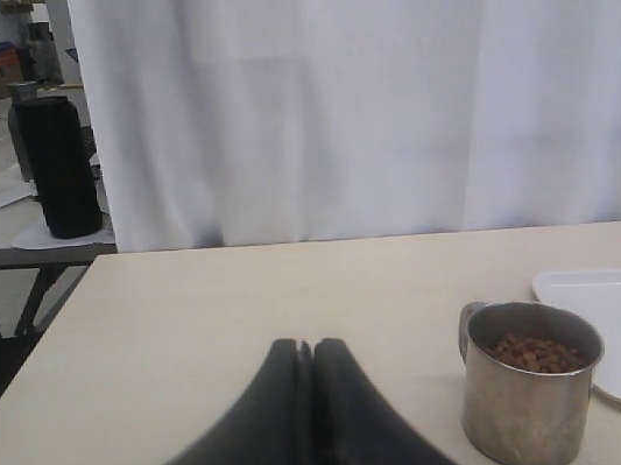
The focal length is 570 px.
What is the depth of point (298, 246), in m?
0.695
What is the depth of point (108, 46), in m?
0.589
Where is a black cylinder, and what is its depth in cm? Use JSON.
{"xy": [61, 163], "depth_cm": 74.4}
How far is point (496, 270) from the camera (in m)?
0.610
